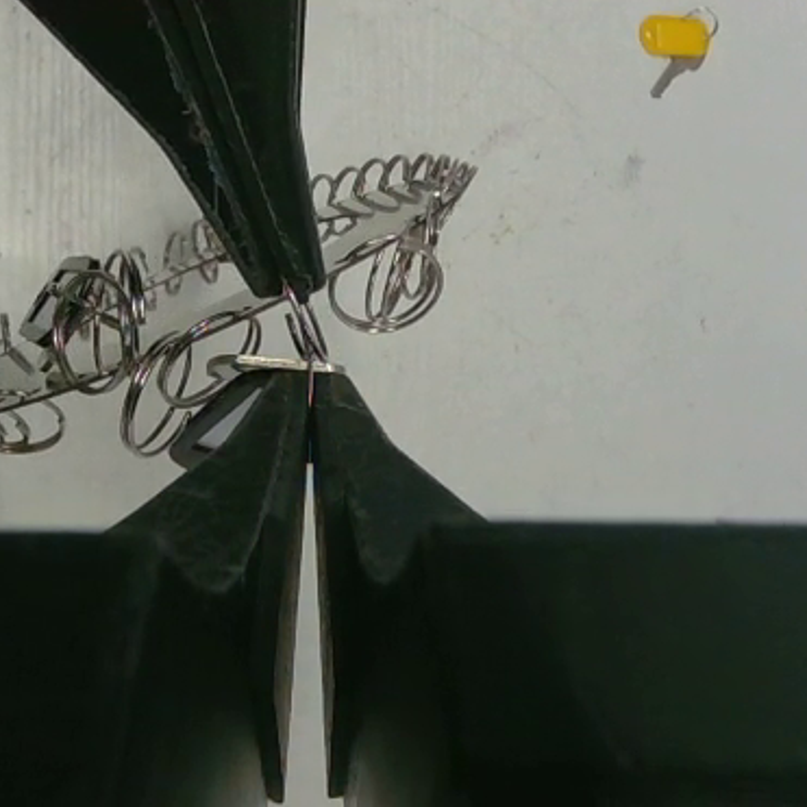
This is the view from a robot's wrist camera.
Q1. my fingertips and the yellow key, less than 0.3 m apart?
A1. no

